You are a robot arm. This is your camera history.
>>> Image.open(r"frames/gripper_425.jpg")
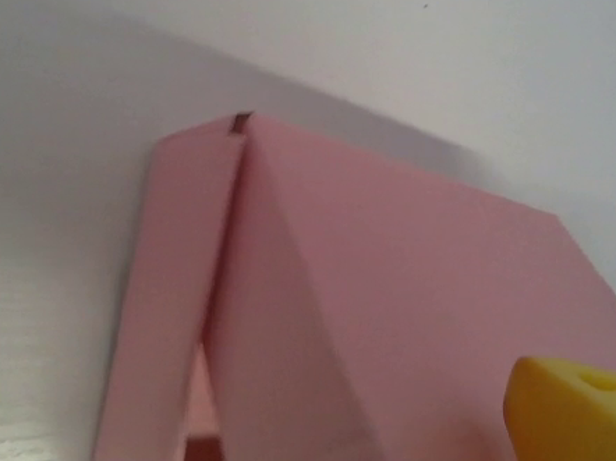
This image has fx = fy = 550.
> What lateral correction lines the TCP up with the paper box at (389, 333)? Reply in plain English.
I need to move sideways to line up with the paper box at (389, 333), and the move is 2.8 centimetres to the right.
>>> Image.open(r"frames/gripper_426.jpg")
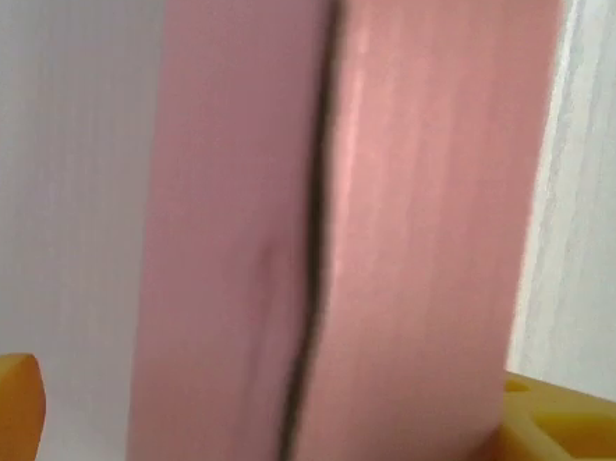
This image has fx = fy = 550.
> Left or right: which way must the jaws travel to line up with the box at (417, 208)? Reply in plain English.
To grasp the box at (417, 208), the jaws have to slide right.
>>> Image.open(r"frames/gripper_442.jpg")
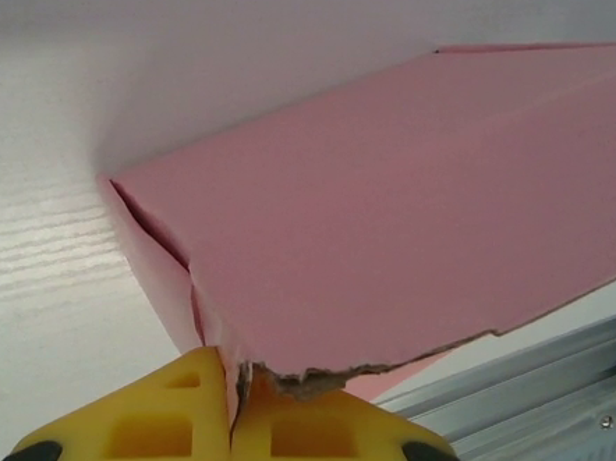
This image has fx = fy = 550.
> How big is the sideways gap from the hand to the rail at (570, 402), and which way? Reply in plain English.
The side-to-side move that centers the gripper on the rail at (570, 402) is 22.3 centimetres to the right.
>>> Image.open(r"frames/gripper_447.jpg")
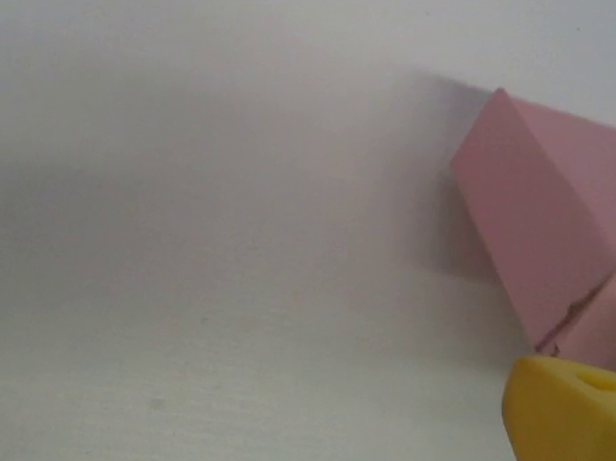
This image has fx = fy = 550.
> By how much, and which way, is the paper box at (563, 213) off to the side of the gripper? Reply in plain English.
Taken left-right from the claw, the paper box at (563, 213) is located 10.4 centimetres to the right.
